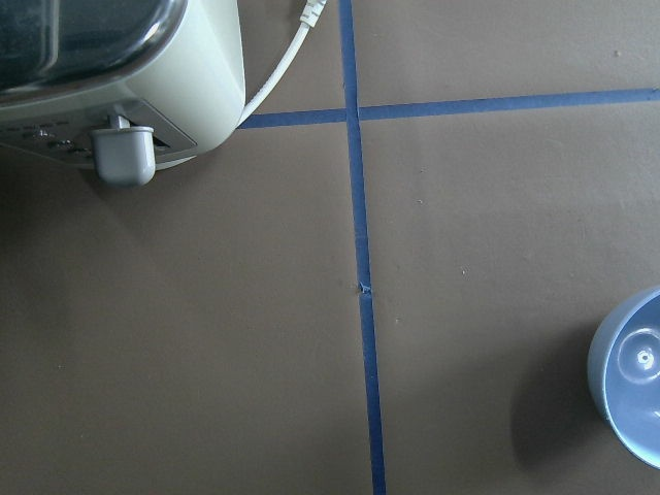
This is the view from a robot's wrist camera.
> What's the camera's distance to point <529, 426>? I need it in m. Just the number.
0.37
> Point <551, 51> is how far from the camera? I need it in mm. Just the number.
361
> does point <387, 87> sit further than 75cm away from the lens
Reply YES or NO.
NO.
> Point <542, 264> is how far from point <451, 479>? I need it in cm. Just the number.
18
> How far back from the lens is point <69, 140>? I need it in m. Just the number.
0.24
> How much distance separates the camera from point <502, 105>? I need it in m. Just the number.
0.36
